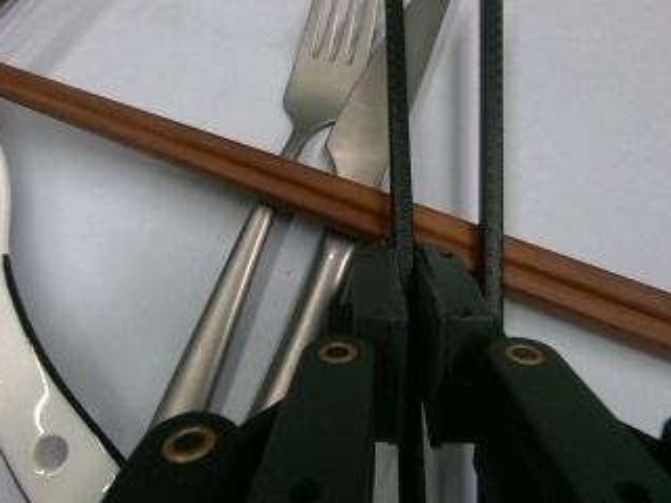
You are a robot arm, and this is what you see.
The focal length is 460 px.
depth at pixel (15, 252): 126 mm.
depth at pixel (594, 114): 136 mm.
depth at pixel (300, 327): 109 mm.
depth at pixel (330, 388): 62 mm.
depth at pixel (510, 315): 110 mm.
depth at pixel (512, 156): 131 mm.
